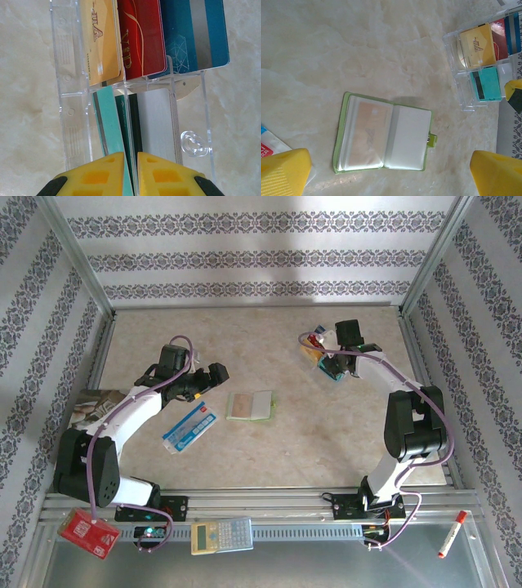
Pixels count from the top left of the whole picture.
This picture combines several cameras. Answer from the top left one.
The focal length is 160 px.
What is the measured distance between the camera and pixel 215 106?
224 mm

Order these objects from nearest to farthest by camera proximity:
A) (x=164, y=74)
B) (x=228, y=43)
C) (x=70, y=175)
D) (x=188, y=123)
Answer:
(x=70, y=175) < (x=164, y=74) < (x=188, y=123) < (x=228, y=43)

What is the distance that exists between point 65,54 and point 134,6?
94 mm

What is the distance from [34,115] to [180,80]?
0.154 meters

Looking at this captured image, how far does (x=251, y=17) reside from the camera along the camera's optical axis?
25.0 centimetres

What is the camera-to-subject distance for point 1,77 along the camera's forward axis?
0.510 ft

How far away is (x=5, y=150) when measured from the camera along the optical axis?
15.4 cm

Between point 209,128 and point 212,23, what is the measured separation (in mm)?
162

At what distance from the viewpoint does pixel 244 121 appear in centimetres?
23.7

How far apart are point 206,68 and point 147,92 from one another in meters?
0.040

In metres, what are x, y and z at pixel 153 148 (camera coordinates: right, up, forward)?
(0.016, -0.034, 0.111)

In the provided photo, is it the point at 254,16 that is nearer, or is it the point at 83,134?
the point at 83,134

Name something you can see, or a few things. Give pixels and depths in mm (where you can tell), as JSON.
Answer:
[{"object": "tray", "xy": [68, 101], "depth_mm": 169}, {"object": "teal card", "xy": [108, 122]}, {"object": "dark green card", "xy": [125, 122], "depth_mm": 110}]

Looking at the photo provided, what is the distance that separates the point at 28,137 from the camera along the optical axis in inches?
6.29

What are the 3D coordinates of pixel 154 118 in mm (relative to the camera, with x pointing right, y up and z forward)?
(16, -12, 108)

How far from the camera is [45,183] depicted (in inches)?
6.39

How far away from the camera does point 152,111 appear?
109 mm

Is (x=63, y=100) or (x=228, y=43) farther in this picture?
(x=228, y=43)
